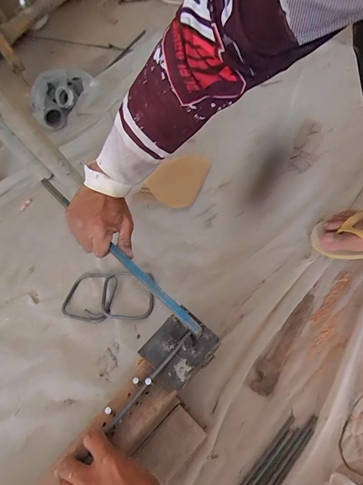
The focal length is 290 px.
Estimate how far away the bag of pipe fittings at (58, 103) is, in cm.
81.2
